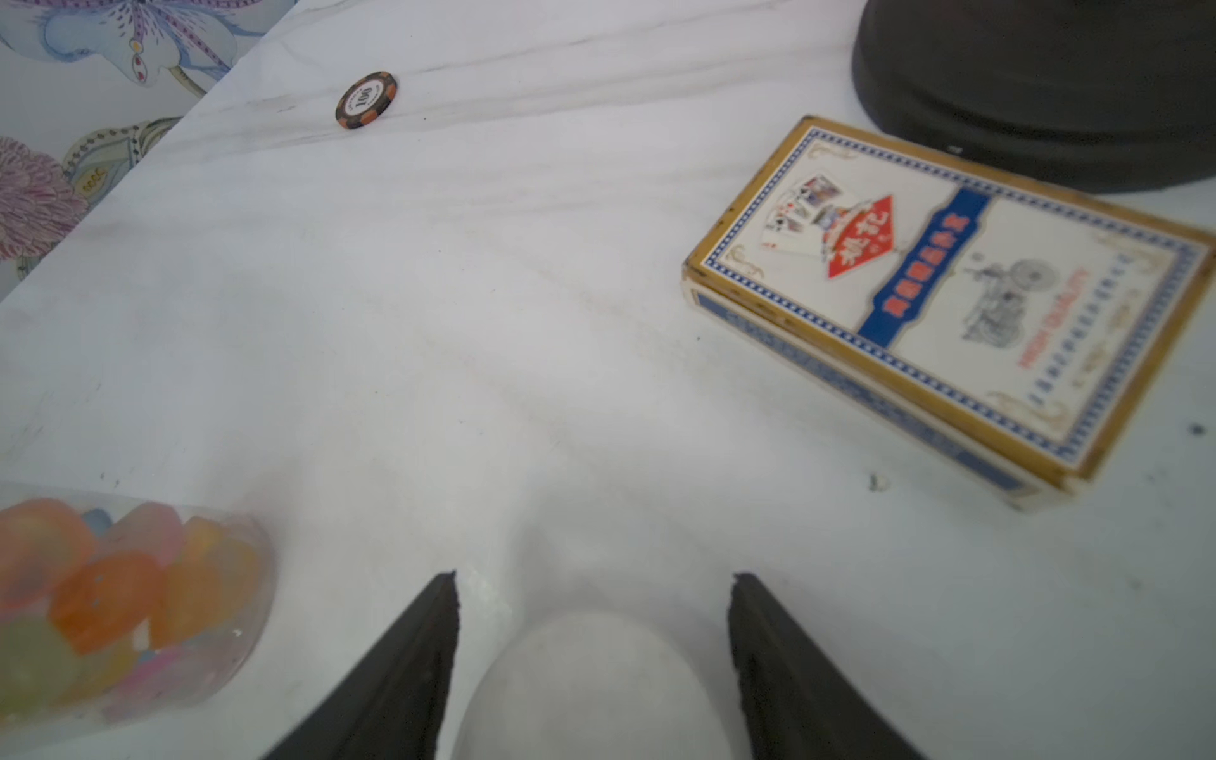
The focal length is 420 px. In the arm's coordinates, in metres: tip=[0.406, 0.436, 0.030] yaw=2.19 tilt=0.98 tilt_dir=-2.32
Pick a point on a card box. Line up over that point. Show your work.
Card box: at (954, 310)
Going straight down, the gripper lands at: (611, 606)
Offset right in the picture ≈ 0.084 m
Offset up in the picture ≈ 0.054 m
Picture right, in the arm's axes = (cos(yaw), sin(yaw)) = (cos(2.19), sin(2.19)) = (-0.580, 0.814)
Picture up, in the arm's axes = (-sin(yaw), cos(yaw)) = (-0.814, -0.580)
Move = offset right × picture right + offset up × picture up = 0.084 × (-0.580, 0.814) + 0.054 × (-0.814, -0.580) = (-0.093, 0.037) m
Target = tip + move = (0.406, 0.436) + (-0.093, 0.037) = (0.313, 0.473) m
Distance to move = √((-0.093)² + 0.037²) = 0.100 m
Lined up to begin with (within 0.02 m)? 0.100 ≥ 0.02, so no
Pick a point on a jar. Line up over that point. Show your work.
Jar: at (131, 592)
Going straight down, the gripper lands at: (611, 606)
Offset right in the picture ≈ -0.118 m
Offset up in the picture ≈ 0.002 m
Picture right, in the arm's axes = (cos(yaw), sin(yaw)) = (cos(2.19), sin(2.19)) = (-0.580, 0.814)
Picture up, in the arm's axes = (-sin(yaw), cos(yaw)) = (-0.814, -0.580)
Move = offset right × picture right + offset up × picture up = -0.118 × (-0.580, 0.814) + 0.002 × (-0.814, -0.580) = (0.067, -0.097) m
Target = tip + move = (0.406, 0.436) + (0.067, -0.097) = (0.473, 0.339) m
Distance to move = √(0.067² + (-0.097)²) = 0.118 m
Lined up to begin with (within 0.02 m)? 0.118 ≥ 0.02, so no
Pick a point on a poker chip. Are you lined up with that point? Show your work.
Poker chip: at (367, 99)
Going straight down, the gripper lands at: (611, 606)
Offset right in the picture ≈ -0.141 m
Offset up in the picture ≈ 0.243 m
Picture right, in the arm's axes = (cos(yaw), sin(yaw)) = (cos(2.19), sin(2.19)) = (-0.580, 0.814)
Picture up, in the arm's axes = (-sin(yaw), cos(yaw)) = (-0.814, -0.580)
Move = offset right × picture right + offset up × picture up = -0.141 × (-0.580, 0.814) + 0.243 × (-0.814, -0.580) = (-0.116, -0.256) m
Target = tip + move = (0.406, 0.436) + (-0.116, -0.256) = (0.290, 0.180) m
Distance to move = √((-0.116)² + (-0.256)²) = 0.281 m
Lined up (within 0.02 m)? 0.281 ≥ 0.02, so no
